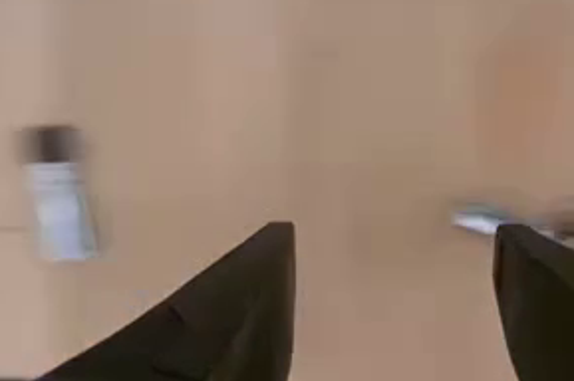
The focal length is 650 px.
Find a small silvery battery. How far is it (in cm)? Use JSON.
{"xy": [64, 215], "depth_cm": 20.4}
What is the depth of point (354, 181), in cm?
21.5
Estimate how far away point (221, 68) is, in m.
0.211
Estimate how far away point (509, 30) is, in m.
0.223
